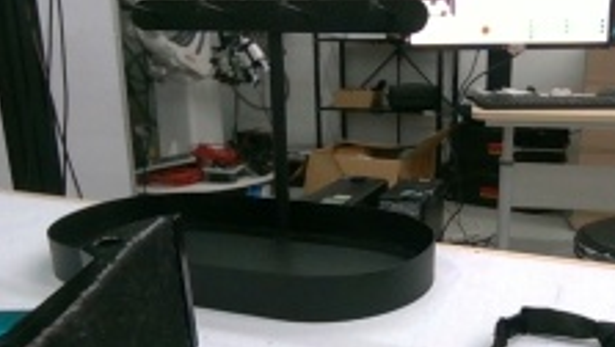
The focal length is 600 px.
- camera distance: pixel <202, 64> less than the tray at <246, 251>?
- no
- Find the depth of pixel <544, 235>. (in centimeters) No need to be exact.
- 250 cm.
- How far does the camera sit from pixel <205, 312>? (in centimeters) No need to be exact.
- 38 cm, roughly.
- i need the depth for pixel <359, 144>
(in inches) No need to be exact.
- Estimated at 126 in.
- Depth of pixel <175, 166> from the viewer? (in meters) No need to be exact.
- 3.05 m from the camera.
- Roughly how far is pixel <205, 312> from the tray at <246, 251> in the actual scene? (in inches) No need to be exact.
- About 4 in.
